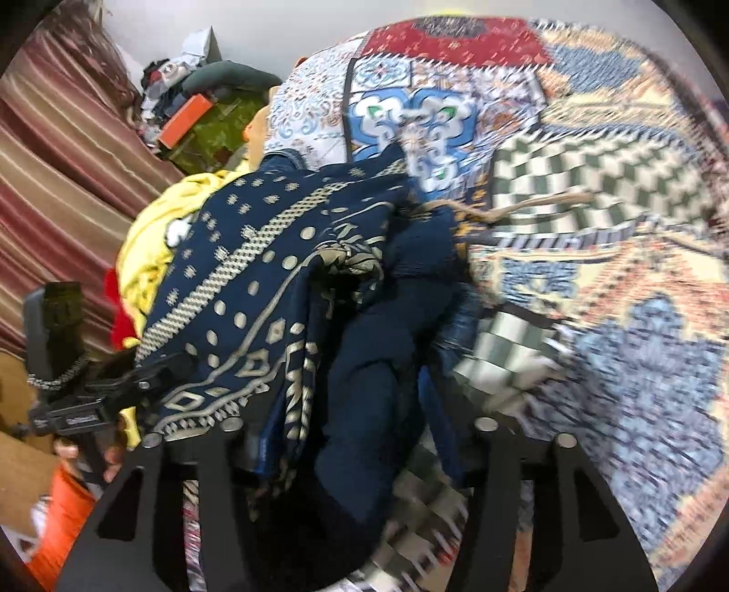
For the surface at (572,178) versus the surface at (192,288), closer to the camera is the surface at (572,178).
The depth of the surface at (557,373) is 3.1 inches.
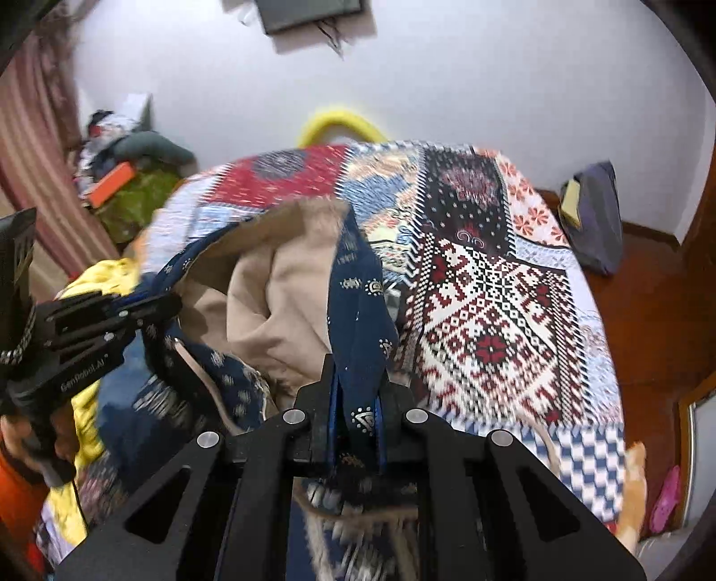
For the surface at (315,135) versus the surface at (571,284), closer to the camera is the surface at (571,284).
The depth of the surface at (283,276) is 6.2 inches.
